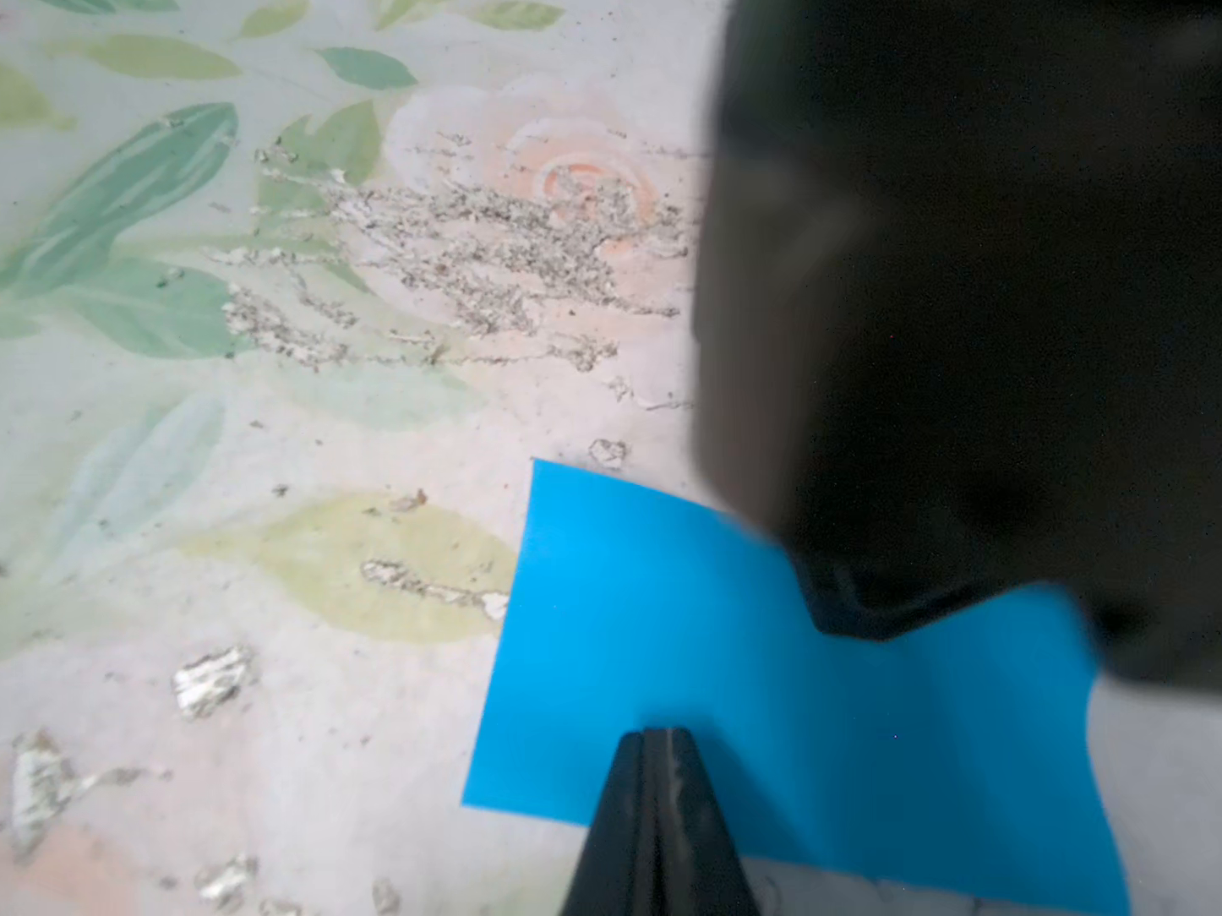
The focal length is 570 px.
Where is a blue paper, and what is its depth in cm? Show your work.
Pixel: (900, 759)
Opposite edges: (503, 633), (1084, 738)
Span in pixels = sqrt((1084 - 503)**2 + (738 - 633)**2) = 590 px
True span ~ 11.7 cm
Distance from the camera = focal length * true span / span in pixels = 570 * 11.7 / 590 = 11.3 cm
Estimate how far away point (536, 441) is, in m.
0.123
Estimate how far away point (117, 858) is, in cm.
8.4
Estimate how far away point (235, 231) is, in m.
0.133
